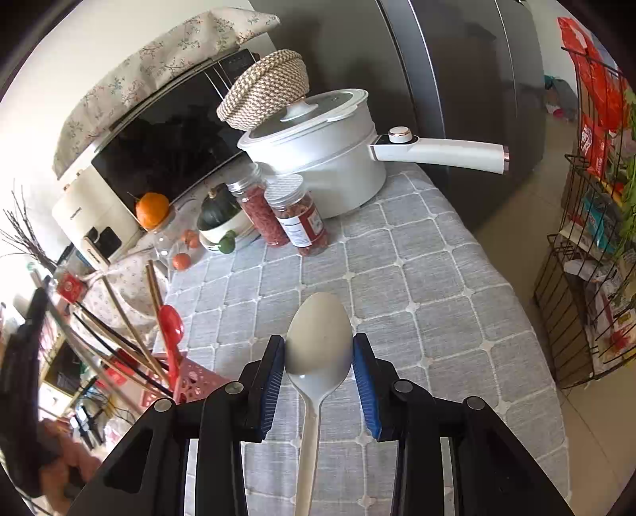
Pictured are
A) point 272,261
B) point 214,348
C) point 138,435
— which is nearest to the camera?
point 138,435

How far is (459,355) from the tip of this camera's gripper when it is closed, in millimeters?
174

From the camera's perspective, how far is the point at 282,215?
0.327m

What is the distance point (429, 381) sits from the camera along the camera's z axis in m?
0.215

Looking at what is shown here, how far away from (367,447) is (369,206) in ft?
1.167

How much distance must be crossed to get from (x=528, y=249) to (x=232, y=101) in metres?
0.813

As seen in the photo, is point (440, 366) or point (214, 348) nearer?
point (440, 366)

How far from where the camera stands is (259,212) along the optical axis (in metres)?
0.367

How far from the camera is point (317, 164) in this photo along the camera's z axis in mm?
320

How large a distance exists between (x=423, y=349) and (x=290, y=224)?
23.3cm

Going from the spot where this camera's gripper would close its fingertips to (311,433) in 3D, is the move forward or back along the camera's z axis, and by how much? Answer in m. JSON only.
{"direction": "back", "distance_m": 0.031}

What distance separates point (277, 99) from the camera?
0.286m

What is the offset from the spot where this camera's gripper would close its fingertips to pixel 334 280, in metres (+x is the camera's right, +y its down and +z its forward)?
(0.019, -0.035, 0.212)

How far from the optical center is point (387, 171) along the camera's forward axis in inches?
17.34

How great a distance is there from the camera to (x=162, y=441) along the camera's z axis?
45mm

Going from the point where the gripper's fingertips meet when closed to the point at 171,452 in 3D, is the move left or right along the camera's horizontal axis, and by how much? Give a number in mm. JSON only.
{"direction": "left", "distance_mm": 42}

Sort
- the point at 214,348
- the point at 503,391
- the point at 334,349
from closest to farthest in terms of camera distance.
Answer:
1. the point at 334,349
2. the point at 503,391
3. the point at 214,348

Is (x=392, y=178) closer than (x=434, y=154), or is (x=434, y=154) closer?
(x=434, y=154)

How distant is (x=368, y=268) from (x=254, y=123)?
0.288 meters

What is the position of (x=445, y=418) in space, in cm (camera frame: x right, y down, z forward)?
(3.9, 4.3, 6.0)

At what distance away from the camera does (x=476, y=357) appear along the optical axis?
0.207 metres

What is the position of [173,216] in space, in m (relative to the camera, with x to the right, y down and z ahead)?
(-0.317, -0.136, 0.450)

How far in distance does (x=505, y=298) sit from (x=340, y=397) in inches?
8.74

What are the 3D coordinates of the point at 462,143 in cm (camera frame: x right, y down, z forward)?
(19.4, -18.6, 25.4)

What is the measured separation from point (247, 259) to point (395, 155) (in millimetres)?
311

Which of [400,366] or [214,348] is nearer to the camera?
[400,366]

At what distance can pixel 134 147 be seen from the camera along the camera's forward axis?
36.9 cm
